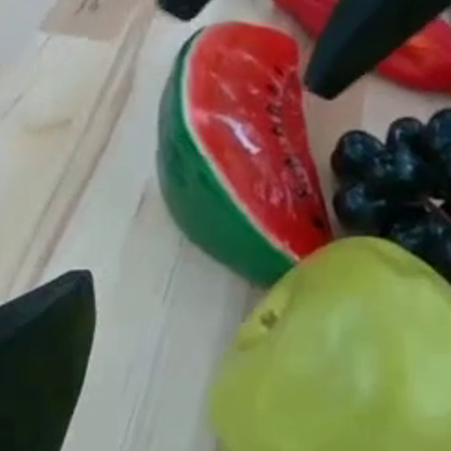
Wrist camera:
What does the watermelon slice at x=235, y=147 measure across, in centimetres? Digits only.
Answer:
6.3
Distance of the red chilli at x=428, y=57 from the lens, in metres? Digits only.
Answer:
0.284
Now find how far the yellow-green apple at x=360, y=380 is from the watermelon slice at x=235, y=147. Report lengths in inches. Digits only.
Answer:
4.4
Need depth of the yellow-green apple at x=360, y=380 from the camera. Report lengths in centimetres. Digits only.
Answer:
13.1
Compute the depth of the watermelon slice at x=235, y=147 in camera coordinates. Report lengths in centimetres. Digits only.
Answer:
22.3
